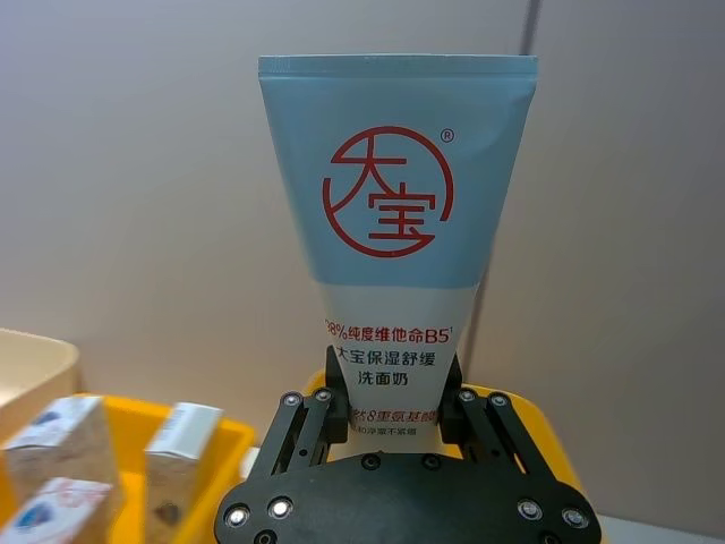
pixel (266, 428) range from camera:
47.1 cm
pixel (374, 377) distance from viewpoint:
14.8 cm
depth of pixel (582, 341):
39.3 cm
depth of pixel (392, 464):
11.9 cm
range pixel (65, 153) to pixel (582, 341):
51.3 cm
